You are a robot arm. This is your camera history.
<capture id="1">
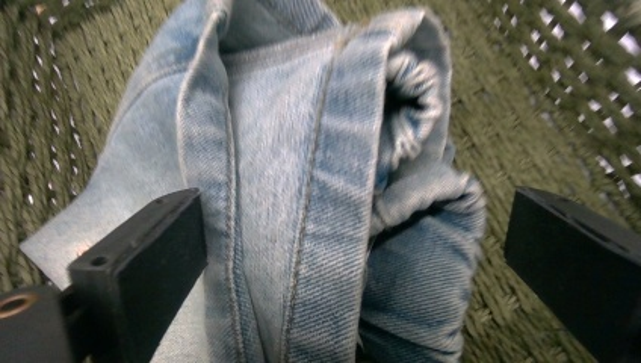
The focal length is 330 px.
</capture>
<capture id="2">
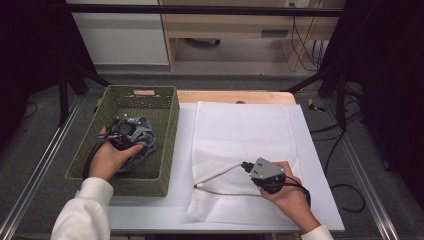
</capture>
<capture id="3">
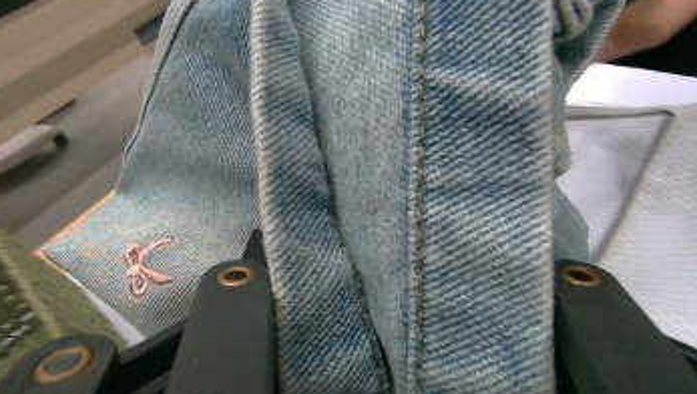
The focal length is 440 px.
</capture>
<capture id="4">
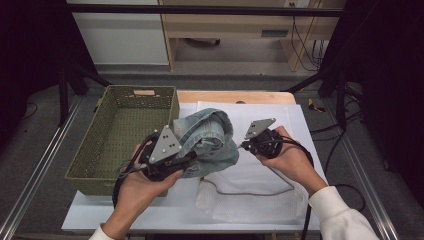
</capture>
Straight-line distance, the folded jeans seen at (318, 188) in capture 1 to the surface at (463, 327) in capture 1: 119 mm.
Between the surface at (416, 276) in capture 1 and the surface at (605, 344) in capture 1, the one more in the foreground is the surface at (605, 344) in capture 1.
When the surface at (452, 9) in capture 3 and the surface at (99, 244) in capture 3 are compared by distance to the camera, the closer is the surface at (452, 9) in capture 3.
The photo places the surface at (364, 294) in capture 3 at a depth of 81 mm.
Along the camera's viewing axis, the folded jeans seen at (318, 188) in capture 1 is 85 mm out.
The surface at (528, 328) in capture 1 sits 150 mm from the camera.
